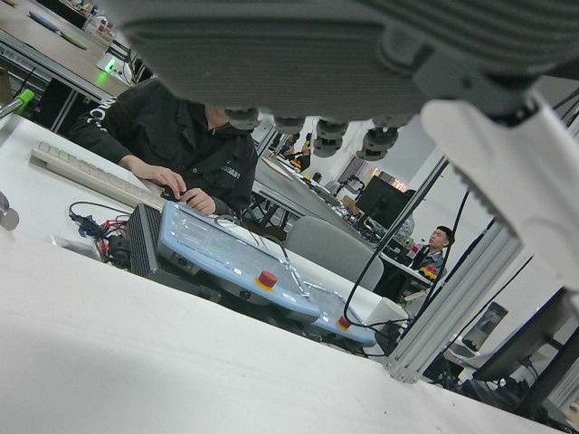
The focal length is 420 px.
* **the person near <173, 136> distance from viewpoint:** 127 centimetres.
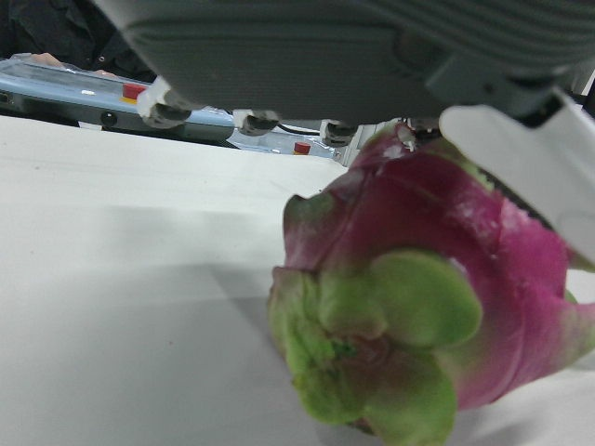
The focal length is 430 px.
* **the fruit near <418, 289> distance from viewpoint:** 12 centimetres.
